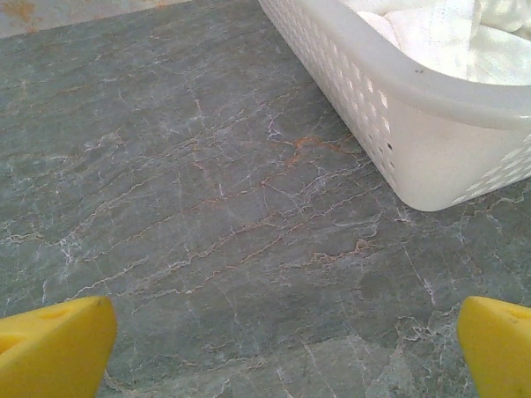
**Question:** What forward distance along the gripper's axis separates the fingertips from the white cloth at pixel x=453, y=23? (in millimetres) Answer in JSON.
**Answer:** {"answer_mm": 132}

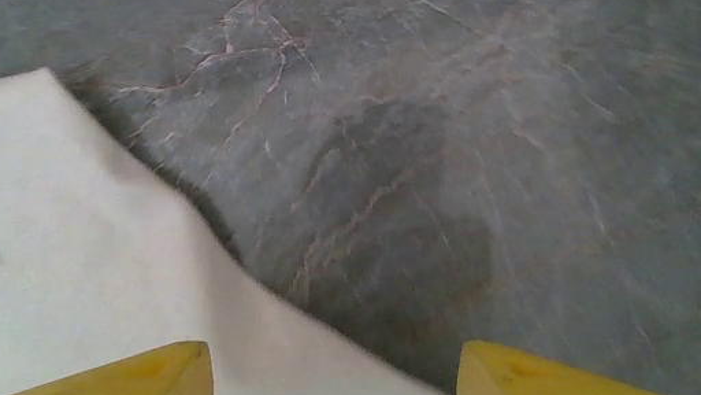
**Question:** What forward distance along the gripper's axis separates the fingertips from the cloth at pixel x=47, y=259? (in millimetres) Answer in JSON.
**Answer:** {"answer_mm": 54}

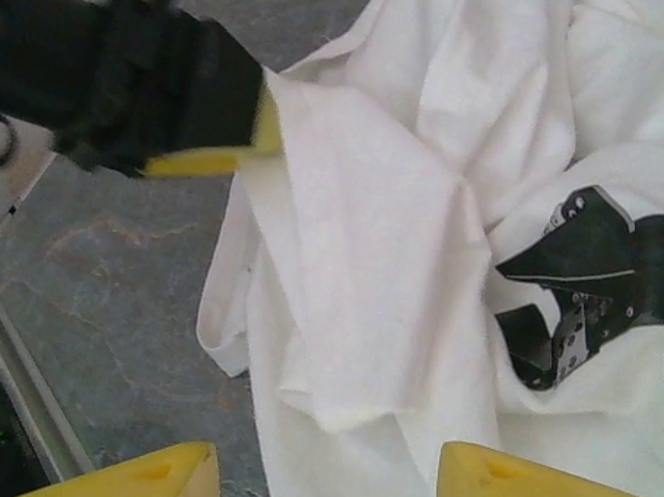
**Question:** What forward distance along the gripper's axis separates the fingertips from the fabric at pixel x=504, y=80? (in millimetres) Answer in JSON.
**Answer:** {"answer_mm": 157}

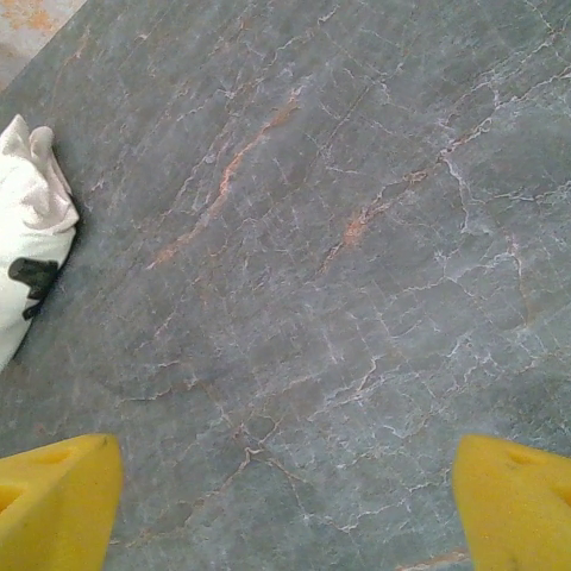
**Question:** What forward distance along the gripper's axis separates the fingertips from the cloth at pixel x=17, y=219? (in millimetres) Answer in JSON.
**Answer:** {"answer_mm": 326}

